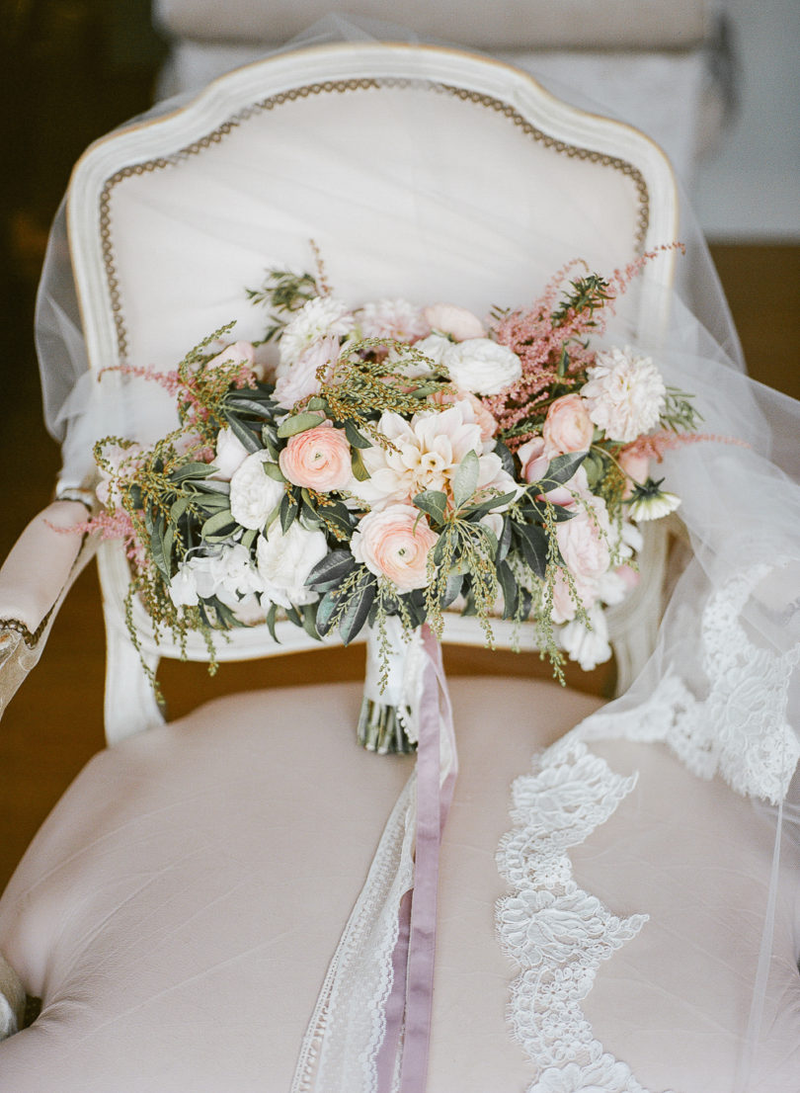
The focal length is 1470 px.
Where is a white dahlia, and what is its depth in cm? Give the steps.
Pixel: (429, 456)
Endpoints: (352, 486), (490, 445)
Size in the image = sqrt((490 - 352)^2 + (486 - 445)^2) = 144 px
Real size ≈ 10.0 cm
Distance = focal length * real size / size in the image = 1470 * 10.0 / 144 = 102.1 cm
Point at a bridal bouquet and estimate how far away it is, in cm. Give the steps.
Pixel: (399, 469)
Endpoints: (102, 499), (692, 425)
Size in the image = sqrt((692 - 102)^2 + (499 - 425)^2) = 595 px
Real size ≈ 43.3 cm
Distance = focal length * real size / size in the image = 1470 * 43.3 / 595 = 107.0 cm
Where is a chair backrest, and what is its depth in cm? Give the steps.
Pixel: (362, 208)
Endpoints: (90, 344), (625, 126)
Size in the image = sqrt((625 - 90)^2 + (344 - 126)^2) = 578 px
Real size ≈ 49.1 cm
Distance = focal length * real size / size in the image = 1470 * 49.1 / 578 = 124.9 cm
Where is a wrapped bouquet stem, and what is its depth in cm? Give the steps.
Pixel: (391, 690)
Endpoints: (386, 754), (396, 616)
Size in the image = sqrt((396 - 386)^2 + (754 - 616)^2) = 138 px
Real size ≈ 11.3 cm
Distance = focal length * real size / size in the image = 1470 * 11.3 / 138 = 120.4 cm
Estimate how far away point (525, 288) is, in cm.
126.3
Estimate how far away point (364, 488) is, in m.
1.031
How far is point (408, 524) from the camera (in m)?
1.007
